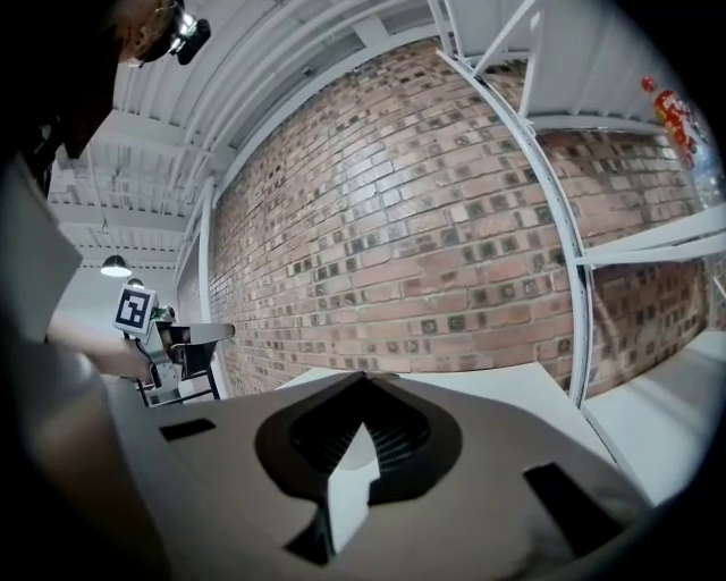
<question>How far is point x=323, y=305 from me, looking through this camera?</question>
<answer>673 millimeters</answer>
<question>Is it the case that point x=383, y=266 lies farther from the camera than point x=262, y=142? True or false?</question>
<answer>false</answer>
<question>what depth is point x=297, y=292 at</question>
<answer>751 millimeters</answer>
